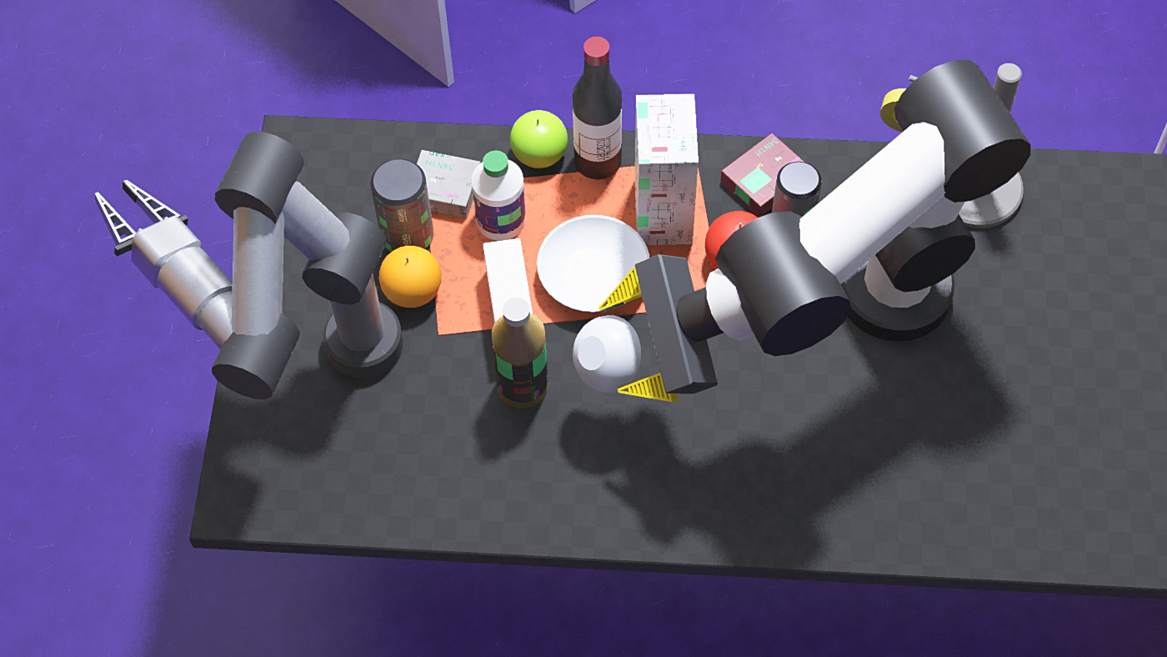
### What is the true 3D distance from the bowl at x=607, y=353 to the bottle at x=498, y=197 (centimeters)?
about 28 centimetres

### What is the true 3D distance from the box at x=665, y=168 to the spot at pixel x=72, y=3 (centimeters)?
about 159 centimetres

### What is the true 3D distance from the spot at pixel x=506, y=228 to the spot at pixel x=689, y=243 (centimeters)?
about 23 centimetres

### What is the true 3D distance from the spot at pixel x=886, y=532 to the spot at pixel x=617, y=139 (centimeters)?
about 58 centimetres

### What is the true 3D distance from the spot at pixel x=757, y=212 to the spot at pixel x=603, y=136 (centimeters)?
about 22 centimetres

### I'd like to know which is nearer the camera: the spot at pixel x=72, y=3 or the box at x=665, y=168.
the box at x=665, y=168

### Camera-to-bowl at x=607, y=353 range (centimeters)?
about 213 centimetres

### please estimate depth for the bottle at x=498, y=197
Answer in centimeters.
about 229 centimetres

